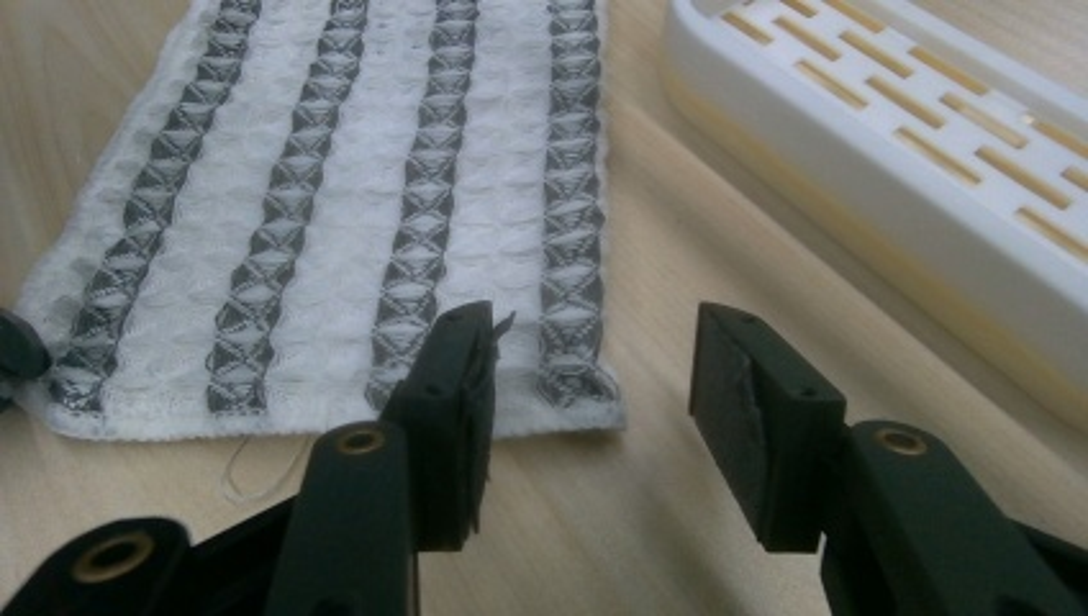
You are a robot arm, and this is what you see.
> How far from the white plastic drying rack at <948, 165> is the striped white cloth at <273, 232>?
About 6.3 inches.
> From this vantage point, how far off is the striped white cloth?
About 5.2 inches.
